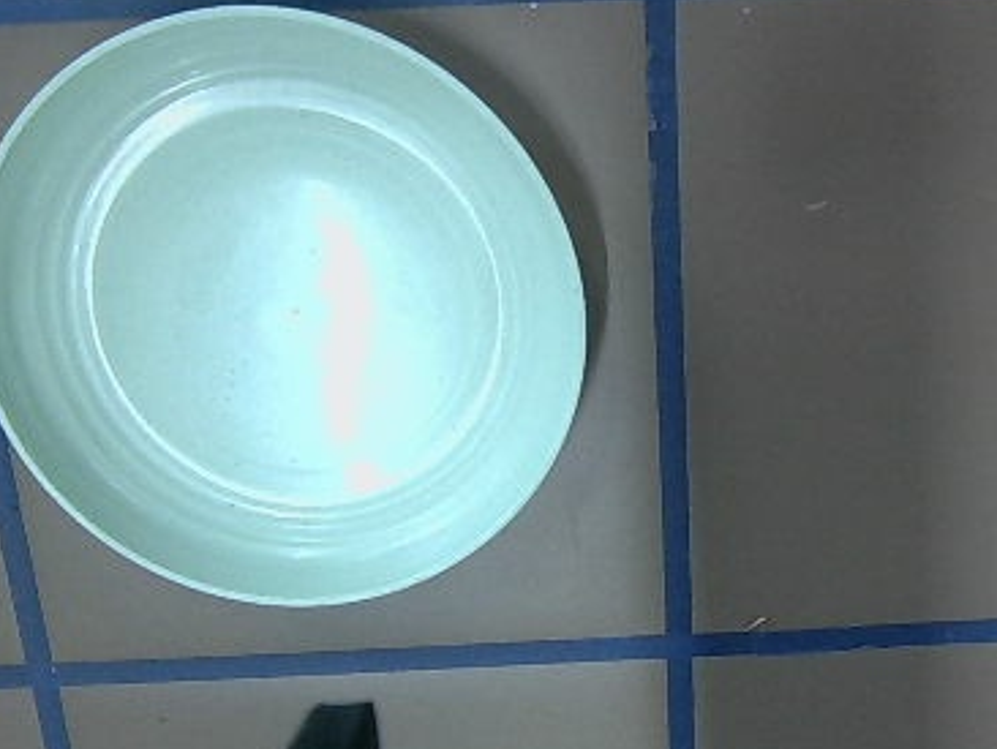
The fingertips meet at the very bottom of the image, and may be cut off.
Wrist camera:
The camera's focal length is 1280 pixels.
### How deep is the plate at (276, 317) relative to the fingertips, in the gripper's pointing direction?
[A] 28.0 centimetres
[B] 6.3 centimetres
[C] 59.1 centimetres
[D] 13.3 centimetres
A

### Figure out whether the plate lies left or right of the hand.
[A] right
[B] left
B

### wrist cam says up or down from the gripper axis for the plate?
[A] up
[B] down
A

